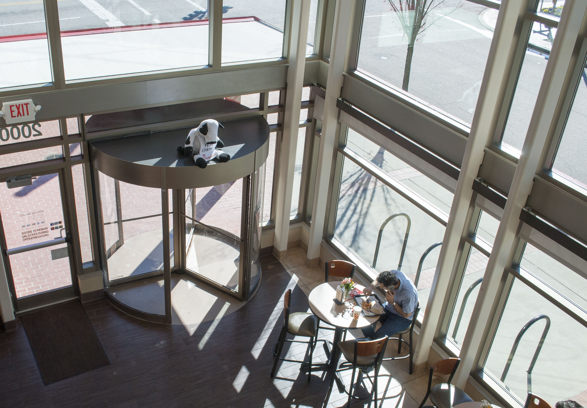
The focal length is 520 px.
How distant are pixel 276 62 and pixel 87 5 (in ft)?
9.01

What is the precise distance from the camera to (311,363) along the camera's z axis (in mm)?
6715

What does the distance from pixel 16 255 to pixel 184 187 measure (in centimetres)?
268

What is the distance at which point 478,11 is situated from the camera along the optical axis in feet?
19.0

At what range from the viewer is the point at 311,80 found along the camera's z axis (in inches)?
327

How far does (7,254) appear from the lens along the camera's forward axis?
702 centimetres

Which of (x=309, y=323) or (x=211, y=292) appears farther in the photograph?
(x=211, y=292)

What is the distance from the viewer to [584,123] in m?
4.84

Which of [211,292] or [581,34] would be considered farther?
[211,292]

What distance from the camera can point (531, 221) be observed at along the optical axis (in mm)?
5199

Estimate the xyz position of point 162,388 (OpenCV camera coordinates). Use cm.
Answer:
(-164, 231, 646)

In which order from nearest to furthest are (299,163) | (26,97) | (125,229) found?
1. (26,97)
2. (125,229)
3. (299,163)

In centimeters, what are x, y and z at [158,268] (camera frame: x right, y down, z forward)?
(-209, 100, 802)

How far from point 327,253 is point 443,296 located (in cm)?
268

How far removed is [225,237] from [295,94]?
243 cm

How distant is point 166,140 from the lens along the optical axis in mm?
7055

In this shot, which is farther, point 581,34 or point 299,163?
point 299,163

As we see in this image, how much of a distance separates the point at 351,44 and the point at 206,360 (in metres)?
4.92

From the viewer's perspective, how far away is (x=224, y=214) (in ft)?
25.4

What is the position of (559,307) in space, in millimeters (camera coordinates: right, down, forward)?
(2733, 1060, 5309)

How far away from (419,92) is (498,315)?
2905mm

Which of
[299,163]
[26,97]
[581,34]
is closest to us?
[581,34]

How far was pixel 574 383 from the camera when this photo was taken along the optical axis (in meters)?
5.46
